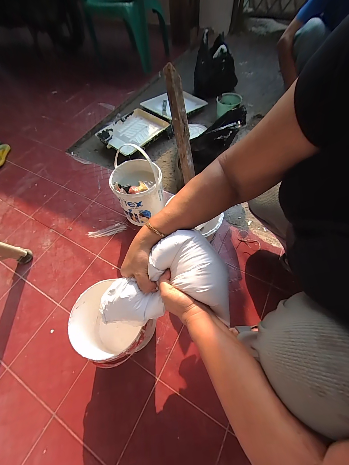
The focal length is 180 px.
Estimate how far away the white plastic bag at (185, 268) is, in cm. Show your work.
Opposite edges: (101, 298), (229, 298)
Physical span ≈ 25.0 cm
Apparent span = 229 - 101 = 128 px
Distance from the camera = focal length × physical span / apparent span = 180 × 25.0 / 128 = 35.2 cm
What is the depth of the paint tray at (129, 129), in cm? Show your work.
Opposite edges: (107, 148), (162, 119)
Physical span ≈ 37.2 cm
Apparent span = √((162 - 107)² + (148 - 119)²) = 62 px
Distance from the camera = focal length × physical span / apparent span = 180 × 37.2 / 62 = 108.0 cm
